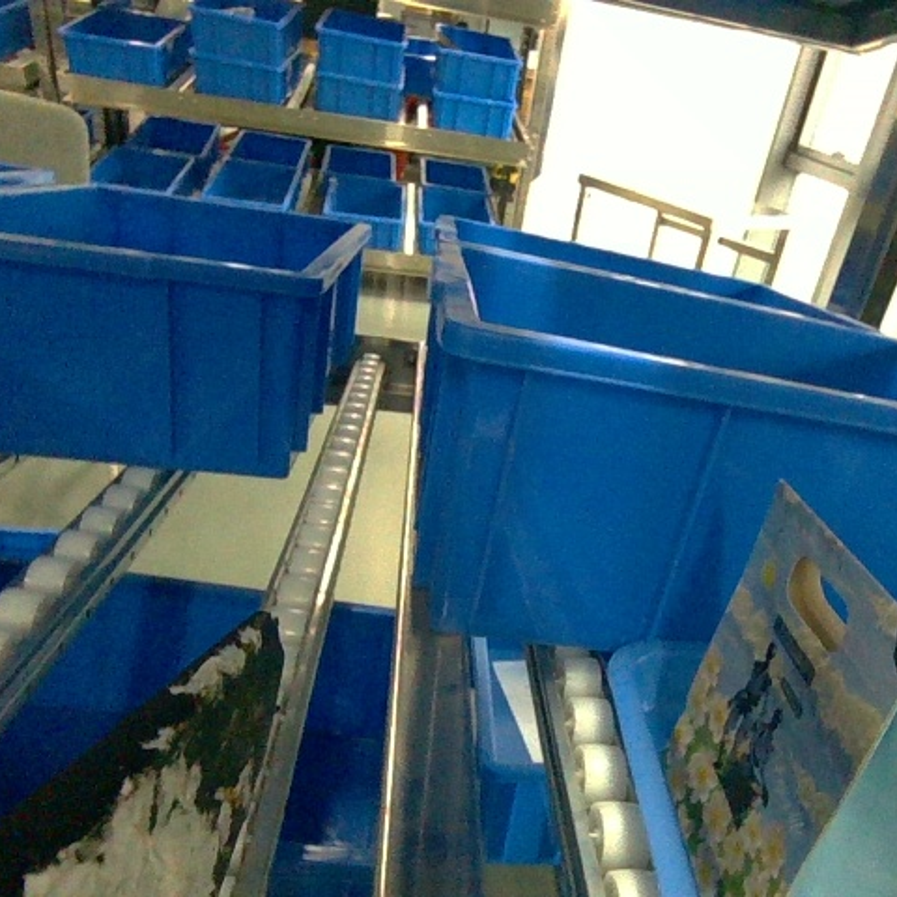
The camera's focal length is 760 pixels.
fingertips—the flower gift bag distance?

20.5 cm

